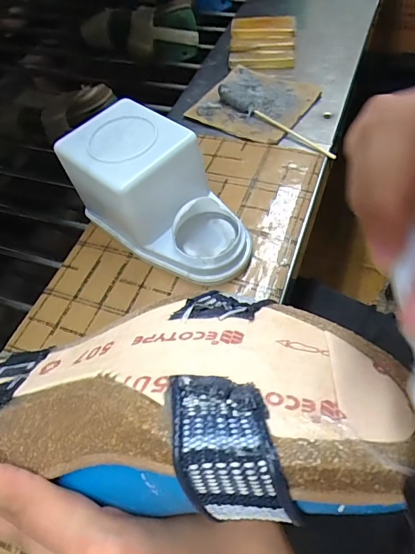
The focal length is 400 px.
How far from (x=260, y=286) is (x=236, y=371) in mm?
252

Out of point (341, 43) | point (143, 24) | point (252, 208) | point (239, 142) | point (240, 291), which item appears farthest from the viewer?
point (143, 24)

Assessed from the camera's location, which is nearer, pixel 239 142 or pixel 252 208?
pixel 252 208

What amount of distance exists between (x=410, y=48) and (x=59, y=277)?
1.278 meters

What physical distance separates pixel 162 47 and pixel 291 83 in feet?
0.943

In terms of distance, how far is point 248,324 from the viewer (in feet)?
0.552

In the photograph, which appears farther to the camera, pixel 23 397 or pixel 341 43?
pixel 341 43

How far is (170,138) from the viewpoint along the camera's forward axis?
369 mm

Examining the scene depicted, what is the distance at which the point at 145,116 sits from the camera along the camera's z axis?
39.4 cm

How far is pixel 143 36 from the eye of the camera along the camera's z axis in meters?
0.718

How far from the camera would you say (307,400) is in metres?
0.128

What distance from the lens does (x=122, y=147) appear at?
373 millimetres

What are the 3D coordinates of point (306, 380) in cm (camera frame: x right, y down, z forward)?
(3.4, 3.5, 13.6)

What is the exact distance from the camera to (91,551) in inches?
5.39

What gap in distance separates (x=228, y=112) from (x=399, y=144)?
47.5 centimetres

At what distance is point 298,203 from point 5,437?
35.8 cm

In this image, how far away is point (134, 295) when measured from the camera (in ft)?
1.321

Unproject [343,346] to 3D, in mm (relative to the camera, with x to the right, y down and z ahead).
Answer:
(53, 27, 154)

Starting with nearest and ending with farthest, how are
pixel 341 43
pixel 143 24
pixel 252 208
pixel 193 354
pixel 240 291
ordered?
pixel 193 354 < pixel 240 291 < pixel 252 208 < pixel 341 43 < pixel 143 24

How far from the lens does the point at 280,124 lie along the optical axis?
514mm

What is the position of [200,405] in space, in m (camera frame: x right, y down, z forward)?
(-0.002, 0.040, 0.126)

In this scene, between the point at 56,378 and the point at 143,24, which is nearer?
the point at 56,378

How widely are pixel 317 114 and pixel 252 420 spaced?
50.6 cm
